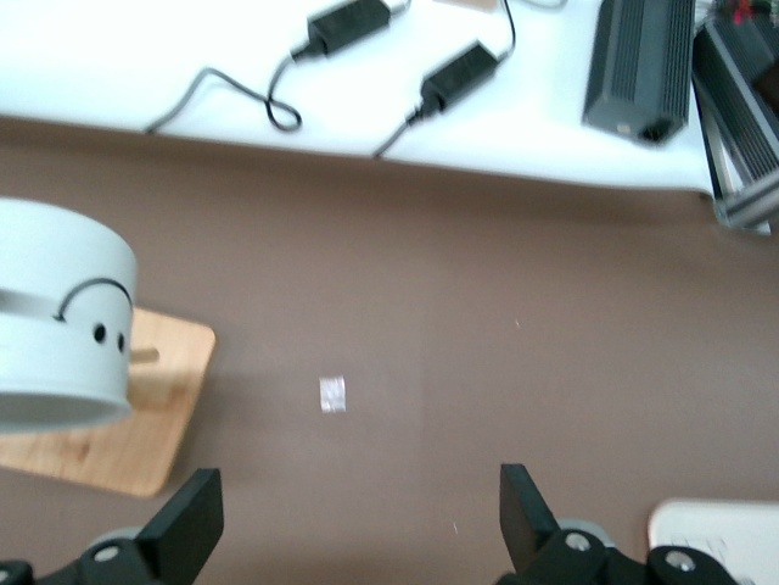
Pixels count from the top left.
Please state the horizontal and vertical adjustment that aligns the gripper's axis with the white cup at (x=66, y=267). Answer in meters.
0.13m left; 0.07m up

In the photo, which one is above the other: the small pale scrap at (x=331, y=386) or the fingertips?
the small pale scrap at (x=331, y=386)

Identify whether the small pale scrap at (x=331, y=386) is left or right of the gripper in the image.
left

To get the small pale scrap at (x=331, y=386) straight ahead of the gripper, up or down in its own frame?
down

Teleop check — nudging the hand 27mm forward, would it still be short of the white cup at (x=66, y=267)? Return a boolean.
true

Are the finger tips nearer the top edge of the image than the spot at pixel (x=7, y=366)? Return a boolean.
false

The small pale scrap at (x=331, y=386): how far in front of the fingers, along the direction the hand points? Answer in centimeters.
31cm

